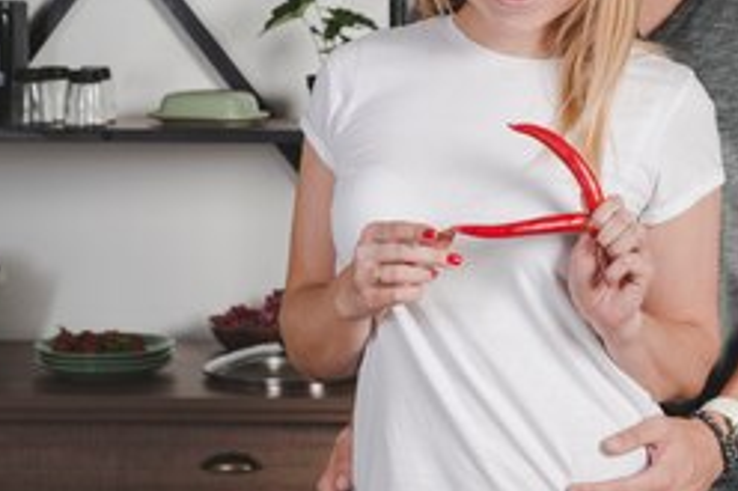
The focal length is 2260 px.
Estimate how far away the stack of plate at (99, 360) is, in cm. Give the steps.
Edge pixels: (36, 358), (173, 355)
Real size ~ 22.3 cm
Size in the image = sqrt((173 - 36)**2 + (358 - 355)**2) = 137 px
Distance = focal length * real size / size in the image = 2260 * 22.3 / 137 = 367.9 cm
